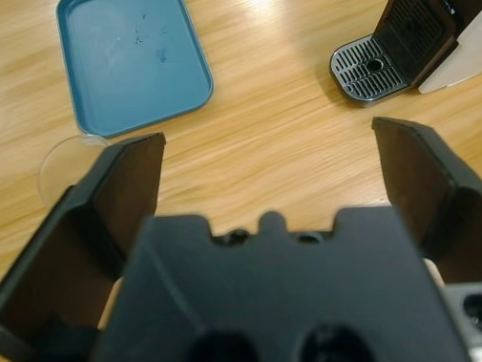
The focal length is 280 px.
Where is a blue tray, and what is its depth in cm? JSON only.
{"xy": [137, 69], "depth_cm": 37.0}
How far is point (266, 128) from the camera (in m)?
0.35
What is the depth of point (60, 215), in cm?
6.9
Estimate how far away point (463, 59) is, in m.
0.30
